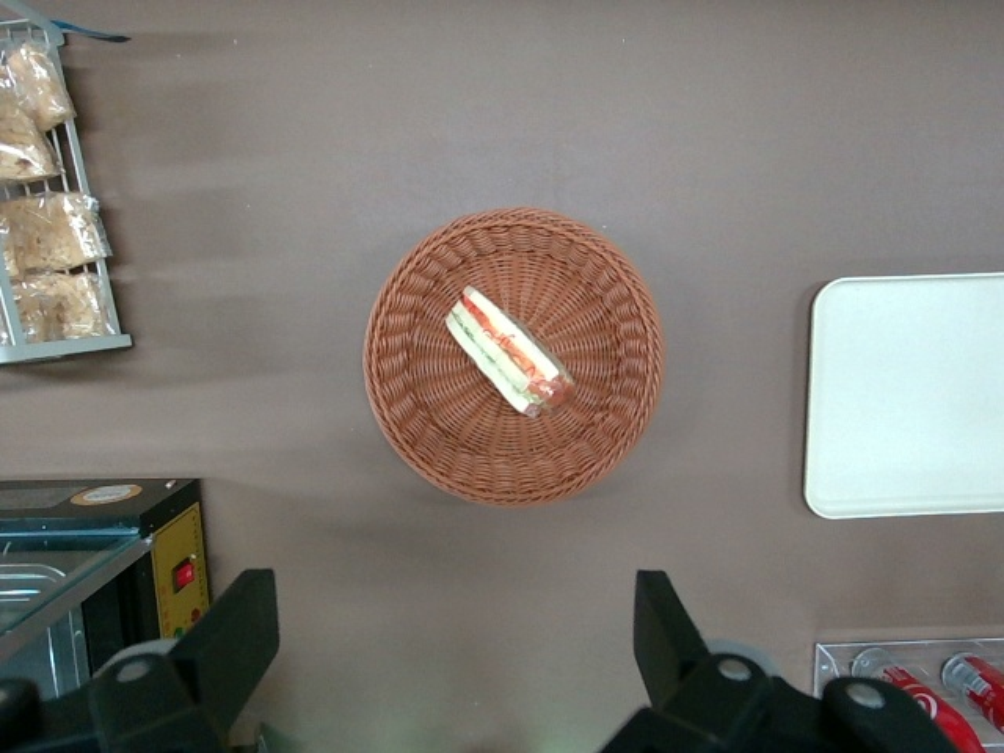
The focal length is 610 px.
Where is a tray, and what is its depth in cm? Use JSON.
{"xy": [904, 427], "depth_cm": 65.2}
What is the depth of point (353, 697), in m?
0.684
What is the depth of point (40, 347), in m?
0.521
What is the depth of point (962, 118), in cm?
61.0
